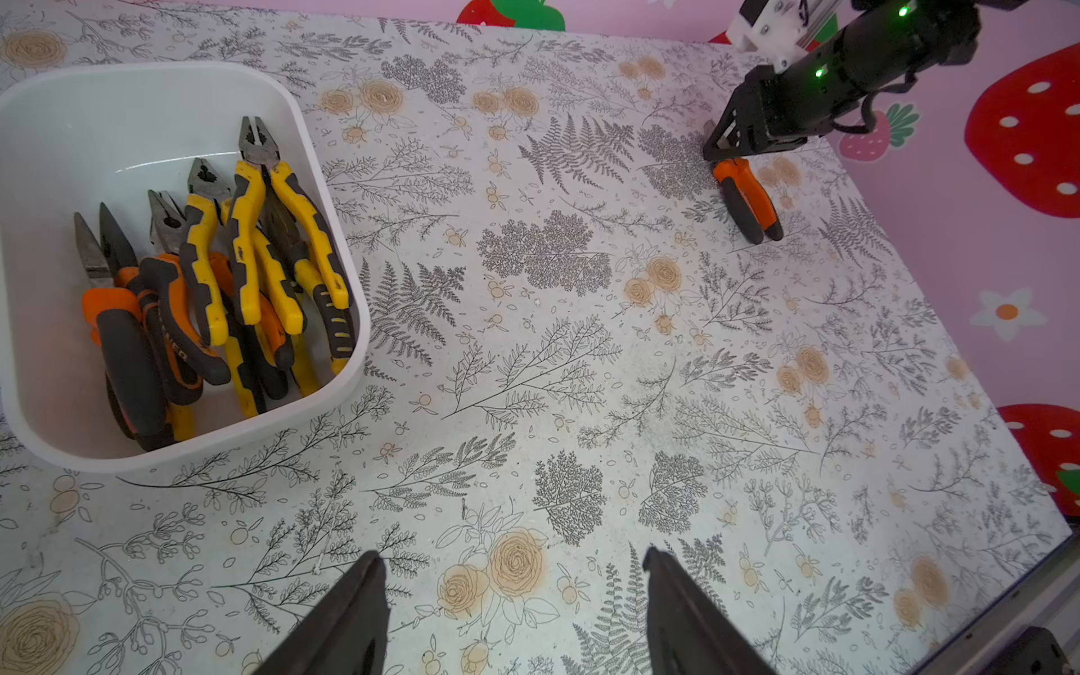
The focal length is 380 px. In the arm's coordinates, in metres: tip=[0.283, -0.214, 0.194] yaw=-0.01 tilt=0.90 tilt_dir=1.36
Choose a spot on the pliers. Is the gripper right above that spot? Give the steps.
Pliers: pixel (241, 271)
Going straight down, the gripper lands at: (462, 537)
Error right in the image ≈ -0.142 m
Error up in the image ≈ 0.135 m
Image right, in the arm's axes = (cos(yaw), sin(yaw)) = (cos(-0.01), sin(-0.01)) = (1.000, -0.010)
Image up, in the arm's axes = (-sin(yaw), cos(yaw)) = (0.010, 1.000)
Move = error right × image right + error up × image up = -0.142 × (1.000, -0.010) + 0.135 × (0.010, 1.000) = (-0.141, 0.136) m
Goal = tip + move = (0.283, -0.214) + (-0.141, 0.136) = (0.142, -0.078) m
Distance to move = √((-0.141)² + 0.136²) = 0.196 m
Lined up (within 0.02 m)? 0.196 ≥ 0.02, so no
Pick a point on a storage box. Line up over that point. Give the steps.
Storage box: pixel (118, 118)
Going straight down, the gripper lands at: (462, 537)
Error right in the image ≈ -0.244 m
Error up in the image ≈ 0.239 m
Image right, in the arm's axes = (cos(yaw), sin(yaw)) = (cos(-0.01), sin(-0.01)) = (1.000, -0.010)
Image up, in the arm's axes = (-sin(yaw), cos(yaw)) = (0.010, 1.000)
Move = error right × image right + error up × image up = -0.244 × (1.000, -0.010) + 0.239 × (0.010, 1.000) = (-0.242, 0.241) m
Goal = tip + move = (0.283, -0.214) + (-0.242, 0.241) = (0.041, 0.027) m
Distance to move = √((-0.242)² + 0.241²) = 0.342 m
Lined up before moving (within 0.02 m)? 0.342 ≥ 0.02, so no
